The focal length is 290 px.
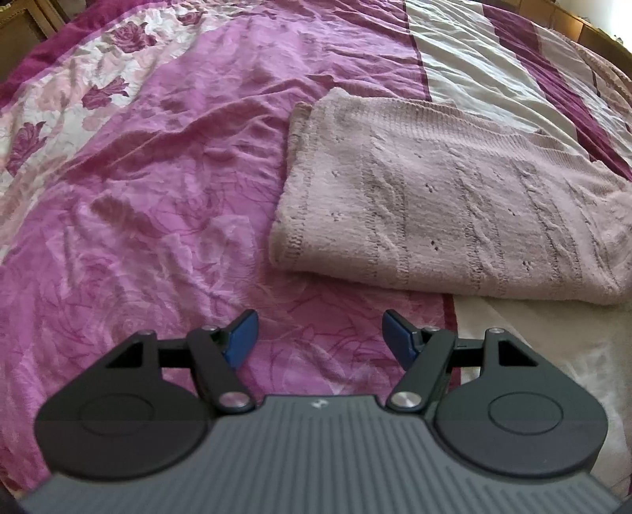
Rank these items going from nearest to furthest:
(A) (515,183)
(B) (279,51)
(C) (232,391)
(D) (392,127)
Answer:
(C) (232,391) → (A) (515,183) → (D) (392,127) → (B) (279,51)

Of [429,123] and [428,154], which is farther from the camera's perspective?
[429,123]

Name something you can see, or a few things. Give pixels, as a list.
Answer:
- pale pink cable-knit garment (446, 202)

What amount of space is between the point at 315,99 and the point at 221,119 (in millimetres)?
111

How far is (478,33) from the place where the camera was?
57.1cm

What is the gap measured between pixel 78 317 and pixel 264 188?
0.604ft

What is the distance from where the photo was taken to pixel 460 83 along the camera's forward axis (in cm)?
37.6

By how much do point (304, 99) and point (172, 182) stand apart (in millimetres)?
173

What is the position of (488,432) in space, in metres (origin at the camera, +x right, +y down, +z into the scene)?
(0.034, 0.039, 0.043)

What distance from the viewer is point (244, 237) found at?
0.201 meters

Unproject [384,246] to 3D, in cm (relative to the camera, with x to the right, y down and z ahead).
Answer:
(4.2, 0.3, 18.8)

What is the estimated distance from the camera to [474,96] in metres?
0.358

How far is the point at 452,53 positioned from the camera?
425 millimetres

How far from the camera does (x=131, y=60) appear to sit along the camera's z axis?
15.39 inches

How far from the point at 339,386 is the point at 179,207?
181 mm

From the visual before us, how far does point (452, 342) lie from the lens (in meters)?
0.085

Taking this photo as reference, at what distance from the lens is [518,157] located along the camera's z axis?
0.835ft

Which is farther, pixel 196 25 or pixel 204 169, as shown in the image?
pixel 196 25
